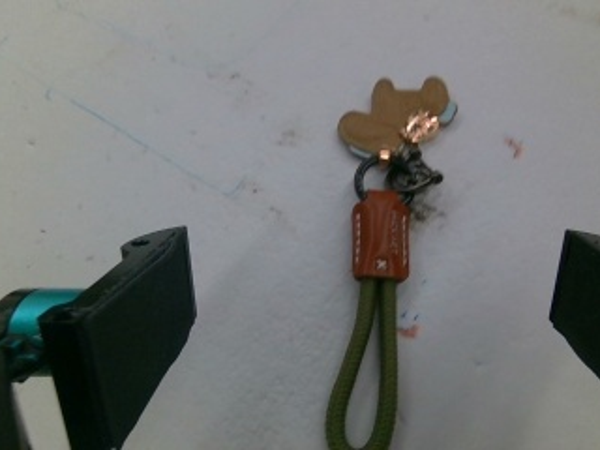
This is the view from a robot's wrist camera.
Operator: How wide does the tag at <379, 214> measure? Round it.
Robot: 0.02 m
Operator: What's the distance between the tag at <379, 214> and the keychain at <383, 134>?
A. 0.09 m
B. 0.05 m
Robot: B.
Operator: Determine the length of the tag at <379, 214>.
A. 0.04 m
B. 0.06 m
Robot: A.
